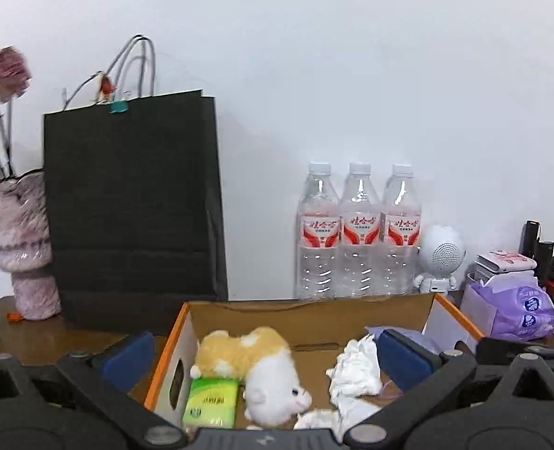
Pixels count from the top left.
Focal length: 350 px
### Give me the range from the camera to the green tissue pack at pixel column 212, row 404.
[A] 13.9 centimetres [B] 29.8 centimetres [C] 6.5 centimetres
B

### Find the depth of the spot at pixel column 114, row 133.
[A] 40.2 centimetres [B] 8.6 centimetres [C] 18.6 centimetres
A

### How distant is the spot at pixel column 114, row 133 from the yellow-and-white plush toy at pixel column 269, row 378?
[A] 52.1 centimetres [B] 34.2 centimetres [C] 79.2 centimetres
B

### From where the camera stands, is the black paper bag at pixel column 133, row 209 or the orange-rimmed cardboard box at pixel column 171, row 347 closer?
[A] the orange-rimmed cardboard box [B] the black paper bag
A

